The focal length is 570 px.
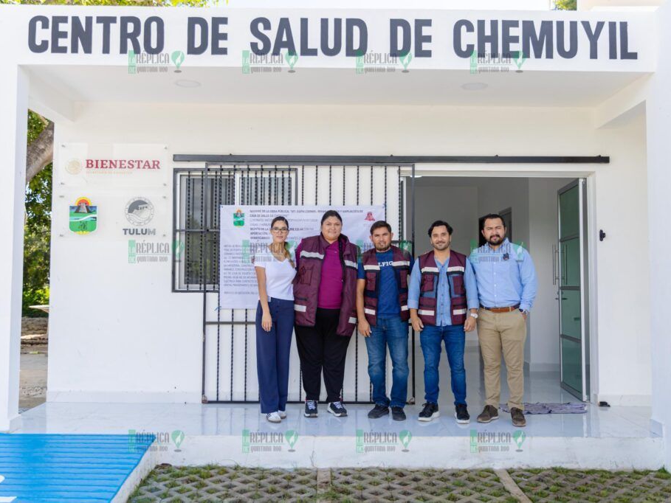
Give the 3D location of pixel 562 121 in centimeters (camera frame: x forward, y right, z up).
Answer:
(506, 201, 116)

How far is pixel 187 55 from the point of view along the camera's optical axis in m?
4.07

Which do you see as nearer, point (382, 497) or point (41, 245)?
point (382, 497)

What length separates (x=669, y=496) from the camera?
3.41m

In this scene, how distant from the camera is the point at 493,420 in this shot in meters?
4.28

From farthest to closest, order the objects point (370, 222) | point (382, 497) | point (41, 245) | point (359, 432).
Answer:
point (41, 245)
point (370, 222)
point (359, 432)
point (382, 497)

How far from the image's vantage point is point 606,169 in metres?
5.05

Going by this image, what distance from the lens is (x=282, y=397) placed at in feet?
14.3

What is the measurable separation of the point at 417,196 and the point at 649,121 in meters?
5.53

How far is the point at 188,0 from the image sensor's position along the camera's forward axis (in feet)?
26.8

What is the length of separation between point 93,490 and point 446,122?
12.8 feet

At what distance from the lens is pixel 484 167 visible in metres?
5.01

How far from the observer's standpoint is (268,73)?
4232 millimetres

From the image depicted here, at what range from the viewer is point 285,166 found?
196 inches

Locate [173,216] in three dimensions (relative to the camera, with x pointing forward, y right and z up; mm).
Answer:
(4955, -1418, 307)

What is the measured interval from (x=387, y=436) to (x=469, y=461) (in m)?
0.57

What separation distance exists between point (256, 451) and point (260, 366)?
63 cm

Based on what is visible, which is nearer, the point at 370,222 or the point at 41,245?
the point at 370,222

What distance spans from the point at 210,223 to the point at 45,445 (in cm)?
214

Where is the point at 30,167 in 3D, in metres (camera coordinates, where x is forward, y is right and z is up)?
(7.77, -4.21, 1.17)

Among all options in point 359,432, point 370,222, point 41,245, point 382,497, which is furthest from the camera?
point 41,245

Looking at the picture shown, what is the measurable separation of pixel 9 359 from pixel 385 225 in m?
2.85
